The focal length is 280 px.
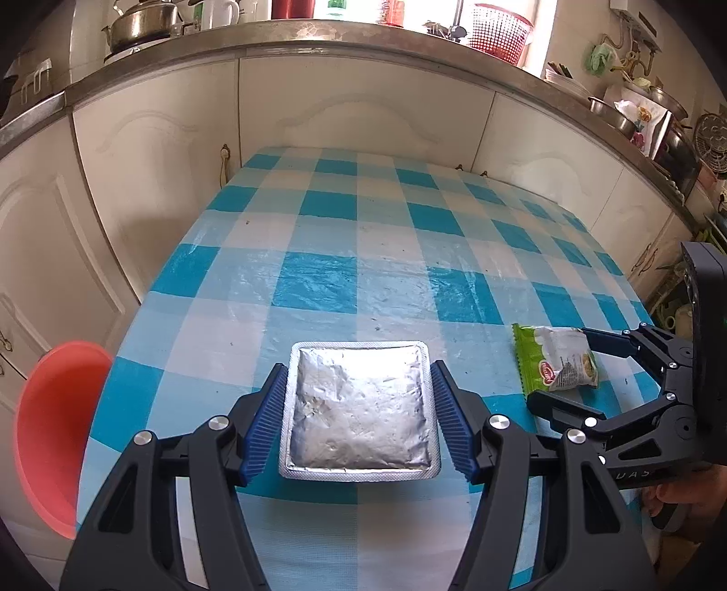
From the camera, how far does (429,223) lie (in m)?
0.274

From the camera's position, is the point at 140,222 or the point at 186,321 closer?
the point at 186,321

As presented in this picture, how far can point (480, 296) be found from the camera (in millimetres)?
209

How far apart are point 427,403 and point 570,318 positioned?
0.653 feet

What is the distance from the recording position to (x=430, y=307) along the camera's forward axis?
0.192m

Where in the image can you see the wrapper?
(557, 362)

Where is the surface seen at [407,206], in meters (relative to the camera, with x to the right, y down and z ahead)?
(0.053, -0.099, 0.292)

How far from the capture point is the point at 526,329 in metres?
0.172

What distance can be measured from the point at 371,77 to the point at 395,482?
1.502 feet

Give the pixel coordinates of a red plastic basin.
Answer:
[50, 432]

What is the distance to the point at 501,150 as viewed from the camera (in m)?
0.398

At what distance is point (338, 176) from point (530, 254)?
249mm

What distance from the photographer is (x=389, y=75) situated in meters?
0.313

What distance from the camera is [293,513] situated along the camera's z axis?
0.306ft

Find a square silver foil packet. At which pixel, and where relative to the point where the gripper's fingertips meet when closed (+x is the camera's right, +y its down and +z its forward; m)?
(359, 409), offset (0.000, 0.010, -0.025)

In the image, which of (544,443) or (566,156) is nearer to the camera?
(544,443)

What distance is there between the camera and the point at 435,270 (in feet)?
0.727

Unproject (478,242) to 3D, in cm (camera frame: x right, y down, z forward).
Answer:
(12.3, -5.6, 26.4)

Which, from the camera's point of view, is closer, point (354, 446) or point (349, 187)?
point (354, 446)

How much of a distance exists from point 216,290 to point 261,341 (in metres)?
0.055
